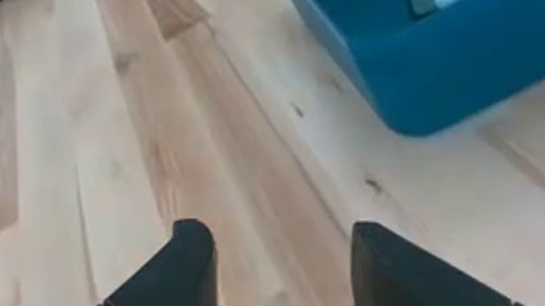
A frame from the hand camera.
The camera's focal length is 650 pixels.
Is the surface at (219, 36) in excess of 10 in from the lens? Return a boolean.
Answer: True
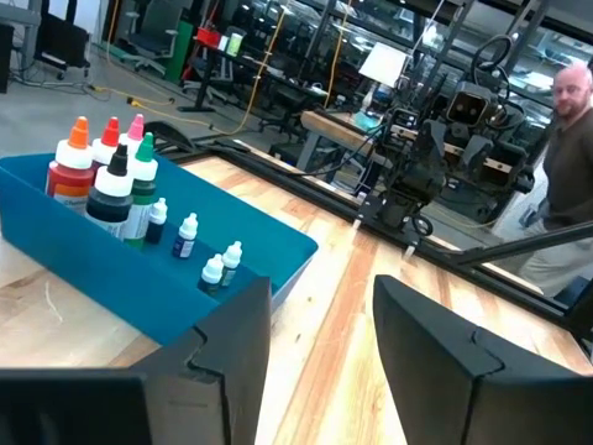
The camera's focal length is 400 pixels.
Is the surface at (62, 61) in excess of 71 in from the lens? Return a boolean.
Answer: True
